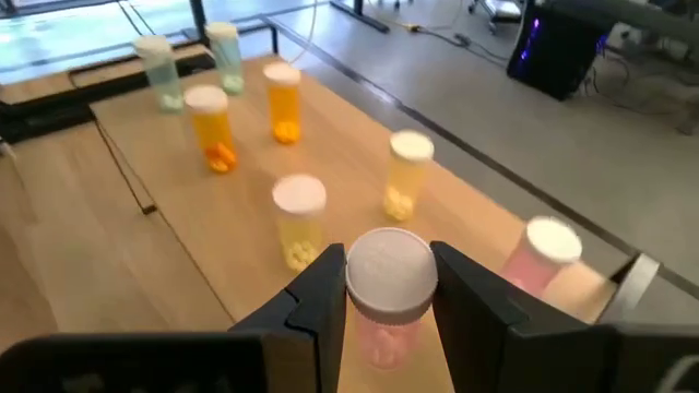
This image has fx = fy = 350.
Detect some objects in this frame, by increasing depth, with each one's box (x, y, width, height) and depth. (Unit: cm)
- yellow pill bottle: [272, 174, 55, 99]; 17.7 cm
- yellow pill bottle: [383, 130, 51, 92]; 20.8 cm
- yellow pill bottle: [185, 85, 52, 89]; 22.7 cm
- yellow pill bottle: [263, 61, 38, 83]; 25.9 cm
- black computer tower: [507, 4, 105, 96]; 240.8 cm

